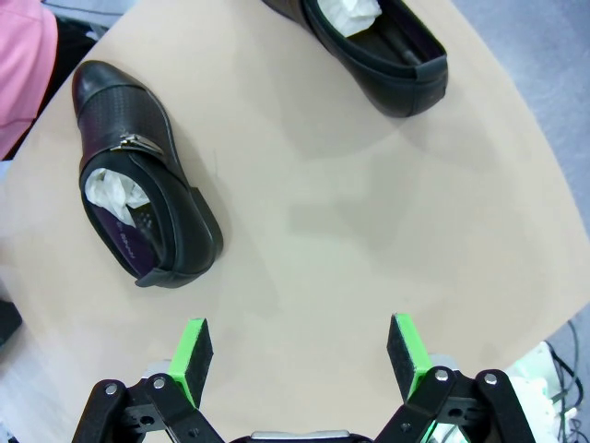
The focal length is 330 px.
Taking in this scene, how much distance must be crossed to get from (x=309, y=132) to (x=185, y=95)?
132 millimetres

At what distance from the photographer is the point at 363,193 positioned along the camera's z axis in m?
0.298

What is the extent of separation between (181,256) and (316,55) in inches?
8.39

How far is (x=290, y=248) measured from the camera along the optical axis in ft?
1.037

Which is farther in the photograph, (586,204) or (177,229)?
(586,204)

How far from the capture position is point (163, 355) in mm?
360

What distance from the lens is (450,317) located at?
303 millimetres

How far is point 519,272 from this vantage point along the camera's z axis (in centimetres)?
28.5

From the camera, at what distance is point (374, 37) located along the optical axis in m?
0.244

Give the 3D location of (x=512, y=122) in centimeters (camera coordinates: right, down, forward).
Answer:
(20.7, -9.8, 26.5)

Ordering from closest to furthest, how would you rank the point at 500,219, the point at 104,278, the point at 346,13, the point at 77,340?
the point at 346,13 → the point at 500,219 → the point at 104,278 → the point at 77,340

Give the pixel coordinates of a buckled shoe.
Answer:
(138, 203)

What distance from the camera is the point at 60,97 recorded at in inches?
12.98

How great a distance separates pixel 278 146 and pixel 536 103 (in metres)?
1.262

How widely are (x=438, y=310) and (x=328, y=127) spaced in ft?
0.674

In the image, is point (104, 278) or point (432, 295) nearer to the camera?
point (432, 295)

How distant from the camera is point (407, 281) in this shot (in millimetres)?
304

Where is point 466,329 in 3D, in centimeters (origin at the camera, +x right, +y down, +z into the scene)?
(17.4, 10.9, 30.3)
